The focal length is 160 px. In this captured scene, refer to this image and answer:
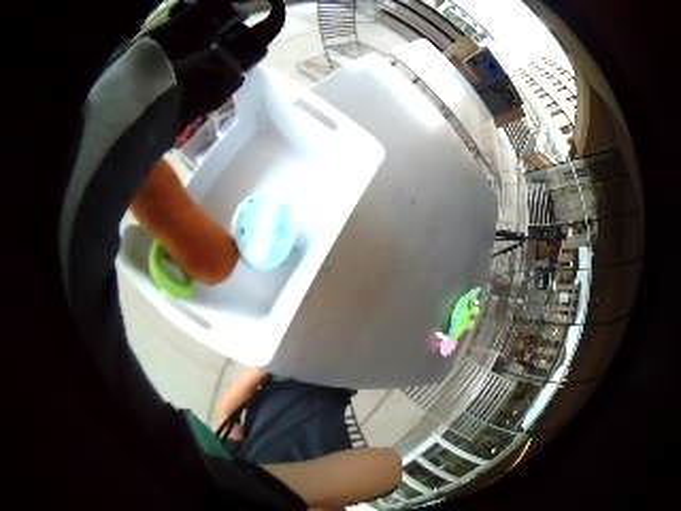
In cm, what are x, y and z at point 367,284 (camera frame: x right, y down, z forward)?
(5.0, 8.8, 36.4)

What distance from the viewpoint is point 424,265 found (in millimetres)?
418

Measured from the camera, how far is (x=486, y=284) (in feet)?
1.69

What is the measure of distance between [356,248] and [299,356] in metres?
0.29

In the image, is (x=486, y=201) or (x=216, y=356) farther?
(x=216, y=356)

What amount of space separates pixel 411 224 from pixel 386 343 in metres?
0.33

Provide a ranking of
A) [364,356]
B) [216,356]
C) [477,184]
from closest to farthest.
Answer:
[364,356]
[477,184]
[216,356]

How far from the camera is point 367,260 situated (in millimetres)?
364

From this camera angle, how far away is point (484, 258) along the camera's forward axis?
51.1cm

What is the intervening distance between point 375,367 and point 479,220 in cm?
63.5

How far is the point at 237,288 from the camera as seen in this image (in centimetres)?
23.4

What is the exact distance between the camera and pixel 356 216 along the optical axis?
357 mm

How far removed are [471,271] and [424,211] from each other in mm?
315

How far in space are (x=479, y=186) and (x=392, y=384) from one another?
824 millimetres

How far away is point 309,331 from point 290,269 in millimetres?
163

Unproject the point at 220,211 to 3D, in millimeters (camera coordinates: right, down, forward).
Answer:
(-211, -58, 223)

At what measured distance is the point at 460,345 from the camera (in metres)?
0.49

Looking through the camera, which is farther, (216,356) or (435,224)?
(216,356)

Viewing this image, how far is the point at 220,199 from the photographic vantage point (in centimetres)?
22.2

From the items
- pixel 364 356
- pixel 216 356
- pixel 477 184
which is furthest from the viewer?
pixel 216 356

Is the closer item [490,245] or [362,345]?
[362,345]

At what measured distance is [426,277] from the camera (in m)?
0.42

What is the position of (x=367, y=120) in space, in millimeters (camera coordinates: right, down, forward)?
(59, -347, 367)
